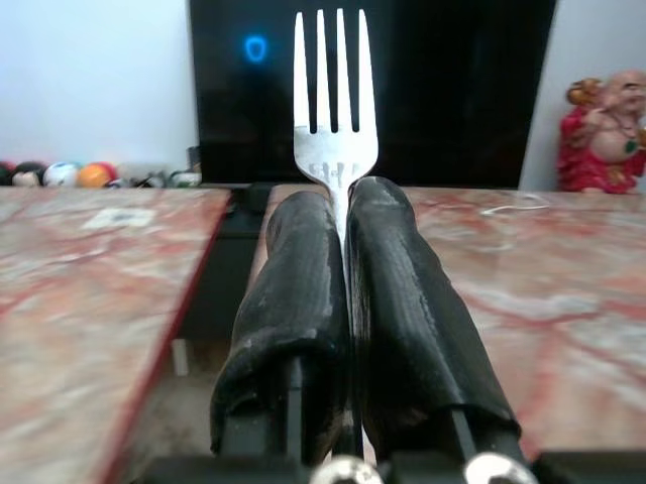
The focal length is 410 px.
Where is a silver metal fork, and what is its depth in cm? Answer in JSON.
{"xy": [333, 158], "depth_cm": 11.1}
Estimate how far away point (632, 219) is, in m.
0.807
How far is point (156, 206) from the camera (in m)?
0.759
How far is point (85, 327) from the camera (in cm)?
39.1
